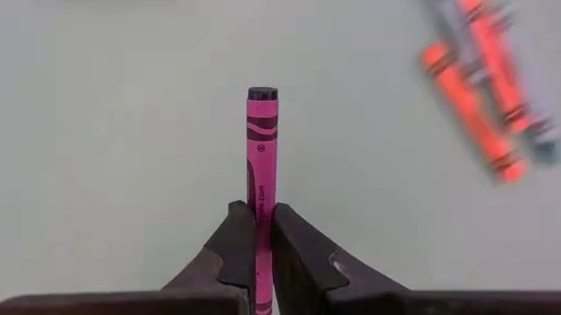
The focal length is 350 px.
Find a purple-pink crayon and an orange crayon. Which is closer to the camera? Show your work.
Purple-pink crayon: at (262, 98), depth: about 9.0 cm
Orange crayon: at (439, 59), depth: about 18.9 cm
Comparison: 9.0 < 18.9
Answer: purple-pink crayon
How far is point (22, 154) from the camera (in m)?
0.178
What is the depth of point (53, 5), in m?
0.190
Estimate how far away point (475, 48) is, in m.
0.191
